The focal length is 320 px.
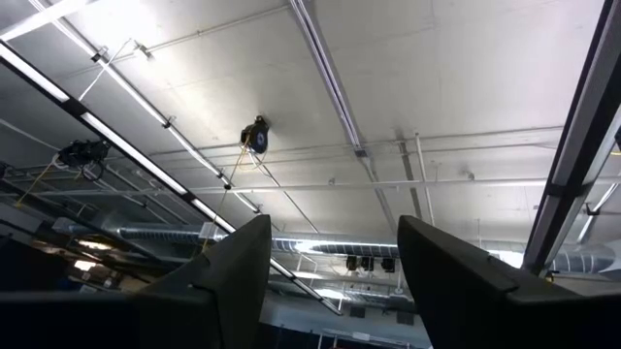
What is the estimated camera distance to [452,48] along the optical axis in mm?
2081

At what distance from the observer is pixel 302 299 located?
5.408 meters

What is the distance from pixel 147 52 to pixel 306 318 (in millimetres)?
4487

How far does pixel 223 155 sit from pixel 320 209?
1.441 metres

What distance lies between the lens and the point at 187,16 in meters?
2.234

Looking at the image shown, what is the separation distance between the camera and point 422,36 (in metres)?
2.062

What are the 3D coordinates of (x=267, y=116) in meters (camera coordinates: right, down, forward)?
(-0.426, -0.567, 2.948)

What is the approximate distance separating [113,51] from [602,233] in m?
5.271

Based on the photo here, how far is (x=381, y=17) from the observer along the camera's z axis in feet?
6.634

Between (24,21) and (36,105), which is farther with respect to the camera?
(36,105)

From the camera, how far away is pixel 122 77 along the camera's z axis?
2828 mm

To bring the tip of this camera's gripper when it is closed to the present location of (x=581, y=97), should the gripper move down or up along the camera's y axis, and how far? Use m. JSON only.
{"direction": "up", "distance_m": 0.423}

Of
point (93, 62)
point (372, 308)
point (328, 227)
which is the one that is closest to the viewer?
point (93, 62)

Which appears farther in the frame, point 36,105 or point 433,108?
point 36,105

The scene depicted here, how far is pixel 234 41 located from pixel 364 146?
1.480 metres

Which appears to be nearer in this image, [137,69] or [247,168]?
[137,69]

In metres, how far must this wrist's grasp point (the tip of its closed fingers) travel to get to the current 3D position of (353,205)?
3.876

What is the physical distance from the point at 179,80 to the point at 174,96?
0.734 ft

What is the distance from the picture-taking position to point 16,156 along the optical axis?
429.3 cm

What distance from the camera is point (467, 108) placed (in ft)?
7.995

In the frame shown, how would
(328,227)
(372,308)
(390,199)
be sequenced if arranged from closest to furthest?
(390,199)
(328,227)
(372,308)

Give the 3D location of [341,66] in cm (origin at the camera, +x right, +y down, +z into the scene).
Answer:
(21.4, -83.9, 237.3)

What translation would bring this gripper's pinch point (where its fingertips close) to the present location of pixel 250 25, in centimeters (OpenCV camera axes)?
(-45.0, -109.7, 211.2)

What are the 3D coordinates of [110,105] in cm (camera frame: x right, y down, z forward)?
(-204.4, -72.7, 314.1)

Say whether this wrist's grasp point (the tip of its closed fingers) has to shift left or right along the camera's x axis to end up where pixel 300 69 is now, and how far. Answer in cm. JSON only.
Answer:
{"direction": "left", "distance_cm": 10.8}

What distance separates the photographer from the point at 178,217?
16.969 feet

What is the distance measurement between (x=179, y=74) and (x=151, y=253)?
3932 millimetres
